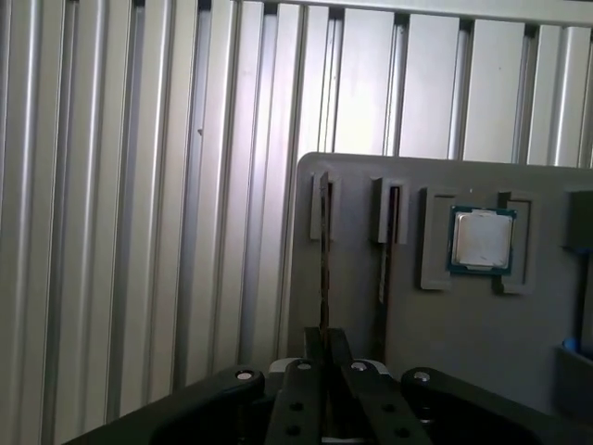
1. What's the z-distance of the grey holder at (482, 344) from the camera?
About 8.6 inches.
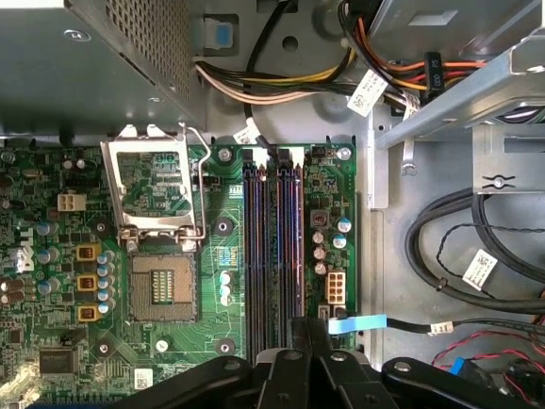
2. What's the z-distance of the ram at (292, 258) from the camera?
About 8.7 inches.
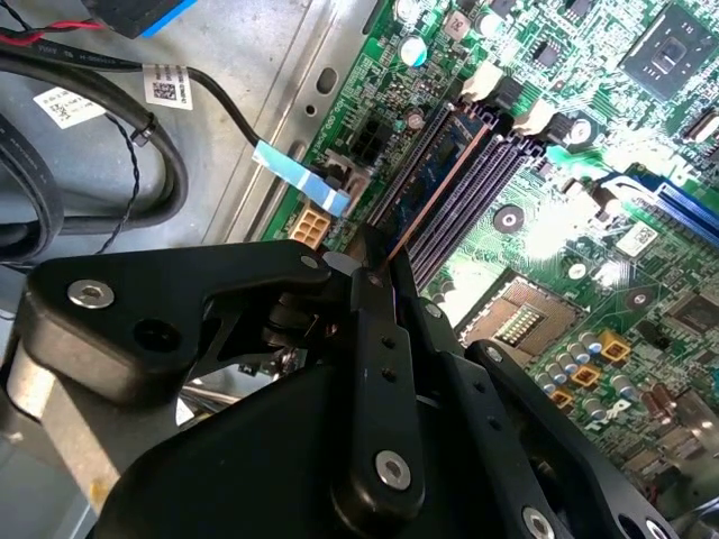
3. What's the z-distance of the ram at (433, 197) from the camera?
About 6.0 inches.
